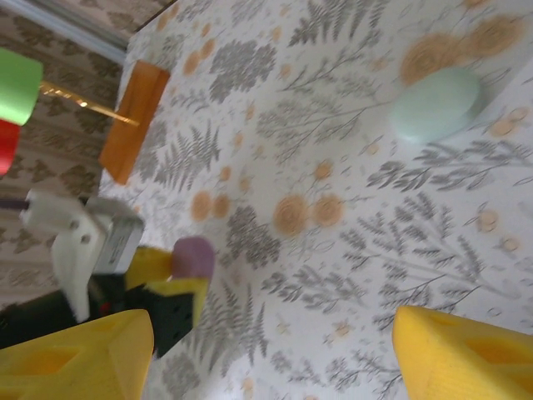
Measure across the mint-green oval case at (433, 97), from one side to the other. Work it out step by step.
True size ≈ 4.3 cm
Edge pixels: (424, 78), (451, 133)
Size in pixels = sqrt((451 - 424)^2 + (133 - 78)^2) = 61 px
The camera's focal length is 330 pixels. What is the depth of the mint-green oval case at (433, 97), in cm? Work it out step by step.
Distance from the camera = focal length * true size / size in pixels = 330 * 4.3 / 61 = 23.3 cm
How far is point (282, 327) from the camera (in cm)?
29.6
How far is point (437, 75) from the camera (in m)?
0.22
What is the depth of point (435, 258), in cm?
22.2
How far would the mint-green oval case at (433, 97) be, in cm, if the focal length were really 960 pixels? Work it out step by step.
Distance from the camera = focal length * true size / size in pixels = 960 * 4.3 / 61 = 67.7 cm
